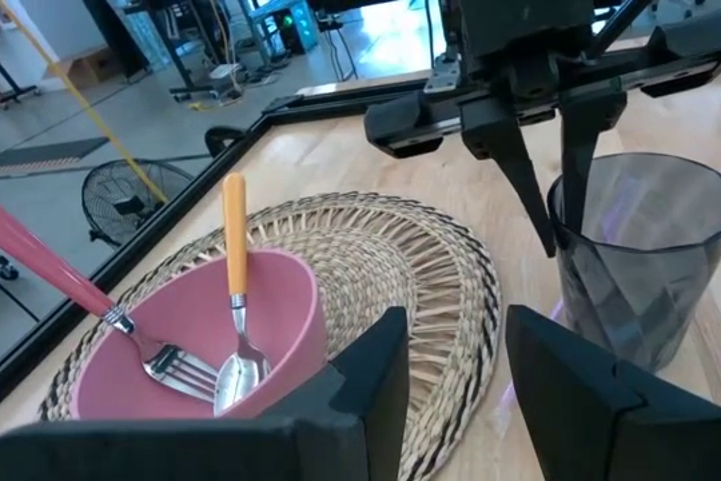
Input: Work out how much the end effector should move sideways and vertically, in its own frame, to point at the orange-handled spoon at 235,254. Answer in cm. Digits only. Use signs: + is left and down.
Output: [13.9, 5.7]
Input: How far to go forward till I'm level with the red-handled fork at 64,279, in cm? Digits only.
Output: 14.8
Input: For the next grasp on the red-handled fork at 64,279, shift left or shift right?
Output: left
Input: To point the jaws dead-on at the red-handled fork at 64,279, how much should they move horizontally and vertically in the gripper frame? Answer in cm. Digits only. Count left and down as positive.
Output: [23.1, 5.8]
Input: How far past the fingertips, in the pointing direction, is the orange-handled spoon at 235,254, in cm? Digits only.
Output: 19.1
